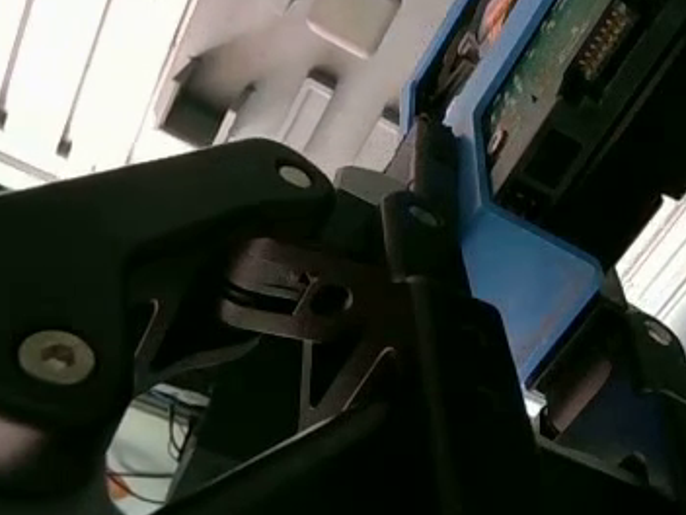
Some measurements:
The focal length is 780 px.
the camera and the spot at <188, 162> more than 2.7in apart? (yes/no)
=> Yes.
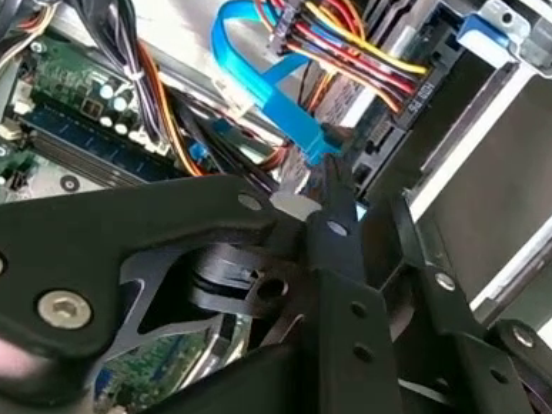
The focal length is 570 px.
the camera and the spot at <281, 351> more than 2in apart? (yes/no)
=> Yes.
